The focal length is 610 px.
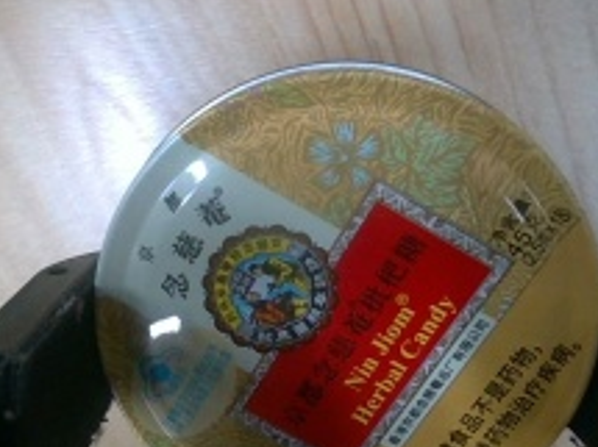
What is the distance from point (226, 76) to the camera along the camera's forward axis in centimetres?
12.3

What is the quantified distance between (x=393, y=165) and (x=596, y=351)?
3.8 centimetres

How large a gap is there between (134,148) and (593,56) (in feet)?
0.303

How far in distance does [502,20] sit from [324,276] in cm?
7.0

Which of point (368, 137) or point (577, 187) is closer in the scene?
point (368, 137)

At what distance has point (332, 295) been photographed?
0.257ft

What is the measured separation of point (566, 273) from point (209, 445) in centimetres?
5.3

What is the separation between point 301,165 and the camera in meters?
0.075

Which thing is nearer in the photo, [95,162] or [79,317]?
[79,317]

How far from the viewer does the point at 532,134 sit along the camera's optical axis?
12.4 centimetres

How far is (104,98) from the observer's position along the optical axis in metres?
0.125

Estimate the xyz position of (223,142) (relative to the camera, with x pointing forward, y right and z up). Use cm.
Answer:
(7.5, -0.9, 1.0)

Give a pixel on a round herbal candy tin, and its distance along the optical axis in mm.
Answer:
[349,298], 78 mm

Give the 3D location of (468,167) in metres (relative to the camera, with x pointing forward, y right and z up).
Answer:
(0.075, 0.021, 0.007)

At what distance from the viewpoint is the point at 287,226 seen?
7.7 centimetres

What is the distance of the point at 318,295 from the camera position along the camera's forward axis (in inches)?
3.09

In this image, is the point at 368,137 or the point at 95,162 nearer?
the point at 368,137

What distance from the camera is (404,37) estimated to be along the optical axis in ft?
0.392
